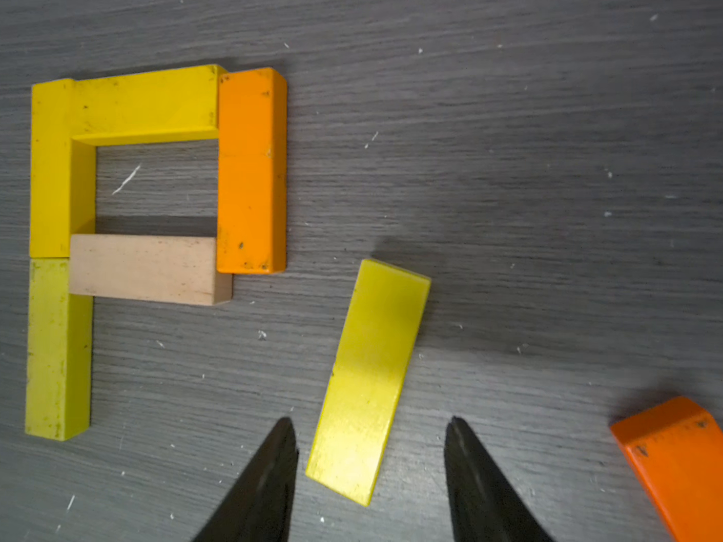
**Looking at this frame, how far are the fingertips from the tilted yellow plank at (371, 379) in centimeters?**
4.3 cm.

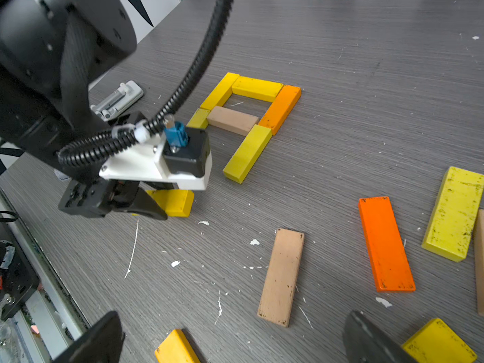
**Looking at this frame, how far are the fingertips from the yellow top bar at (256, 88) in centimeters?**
36.5 cm.

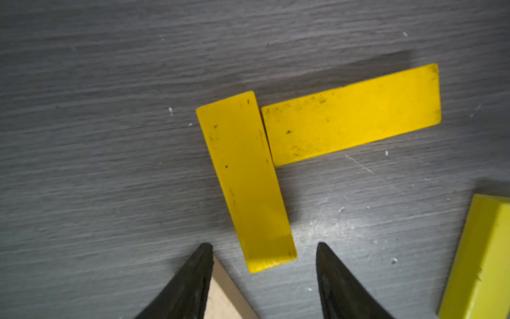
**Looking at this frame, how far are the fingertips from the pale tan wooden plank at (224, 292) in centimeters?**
3.1 cm.

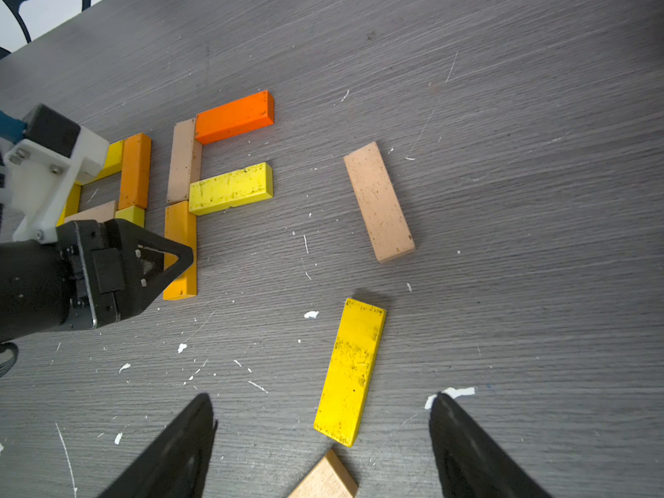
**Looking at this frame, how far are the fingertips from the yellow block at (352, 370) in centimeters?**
11.9 cm.

